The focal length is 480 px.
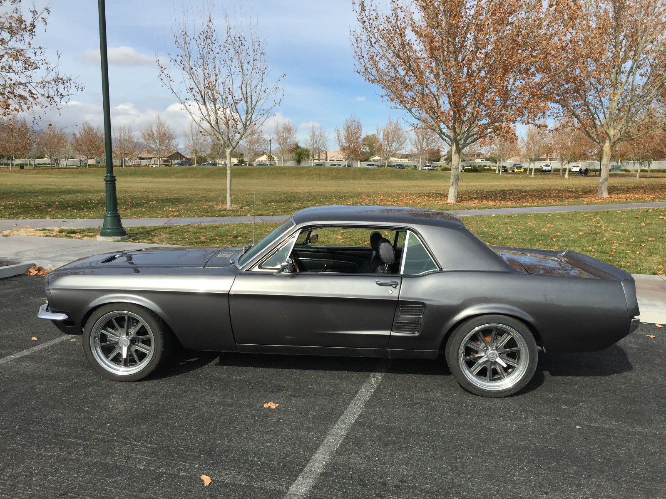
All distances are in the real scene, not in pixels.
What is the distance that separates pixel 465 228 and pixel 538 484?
6.31 feet

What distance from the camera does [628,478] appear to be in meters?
2.74

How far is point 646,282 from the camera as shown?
7051 millimetres

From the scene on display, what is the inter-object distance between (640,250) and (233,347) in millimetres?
9038

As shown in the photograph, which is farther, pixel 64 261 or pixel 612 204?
pixel 612 204

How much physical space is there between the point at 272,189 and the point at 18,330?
29.5 m

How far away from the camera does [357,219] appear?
3.90 metres

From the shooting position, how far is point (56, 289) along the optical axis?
3791 millimetres

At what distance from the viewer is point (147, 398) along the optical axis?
357 cm

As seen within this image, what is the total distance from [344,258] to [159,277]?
178cm

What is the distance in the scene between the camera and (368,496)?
2555mm

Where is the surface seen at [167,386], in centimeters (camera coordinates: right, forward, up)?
(-130, 377, -108)

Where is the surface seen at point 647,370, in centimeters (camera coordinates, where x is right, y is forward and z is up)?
(279, 427, -108)

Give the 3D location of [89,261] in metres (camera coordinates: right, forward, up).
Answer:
(-2.14, 4.24, -0.11)

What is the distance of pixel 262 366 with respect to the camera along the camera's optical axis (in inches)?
166

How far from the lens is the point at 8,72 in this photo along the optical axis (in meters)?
12.5

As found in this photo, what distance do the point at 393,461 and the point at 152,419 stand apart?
1.64 m

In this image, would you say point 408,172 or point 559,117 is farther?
point 408,172

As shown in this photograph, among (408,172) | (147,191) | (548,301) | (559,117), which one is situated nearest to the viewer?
(548,301)

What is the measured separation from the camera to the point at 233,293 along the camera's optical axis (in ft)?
12.1

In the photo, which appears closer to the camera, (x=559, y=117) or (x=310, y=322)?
(x=310, y=322)

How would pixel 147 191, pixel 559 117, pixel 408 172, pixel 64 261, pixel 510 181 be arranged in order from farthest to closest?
pixel 408 172 > pixel 510 181 > pixel 147 191 > pixel 559 117 > pixel 64 261

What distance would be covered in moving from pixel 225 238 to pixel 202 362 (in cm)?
694
